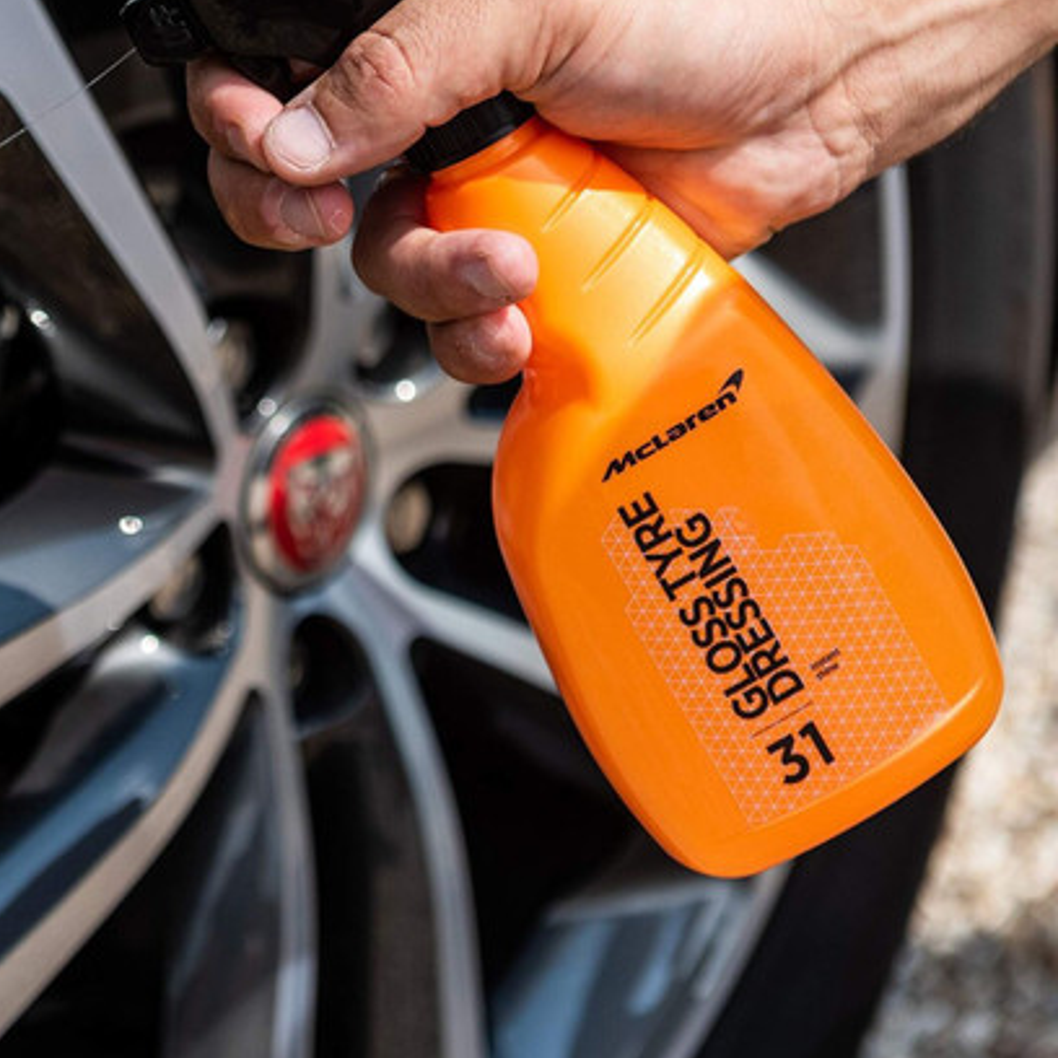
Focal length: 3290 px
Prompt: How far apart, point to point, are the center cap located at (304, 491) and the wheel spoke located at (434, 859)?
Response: 13.9 centimetres

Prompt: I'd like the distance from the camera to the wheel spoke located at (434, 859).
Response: 106.3 centimetres

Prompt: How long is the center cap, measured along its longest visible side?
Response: 5.8 centimetres

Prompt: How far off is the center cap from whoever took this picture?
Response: 100.9 centimetres

